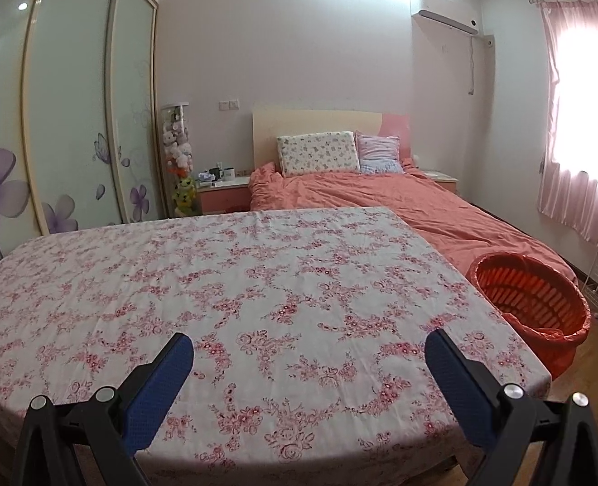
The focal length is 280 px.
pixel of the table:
column 243, row 304
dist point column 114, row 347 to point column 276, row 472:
234 millimetres.
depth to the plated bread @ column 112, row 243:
No plated bread visible.
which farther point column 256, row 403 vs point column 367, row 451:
Point column 256, row 403.
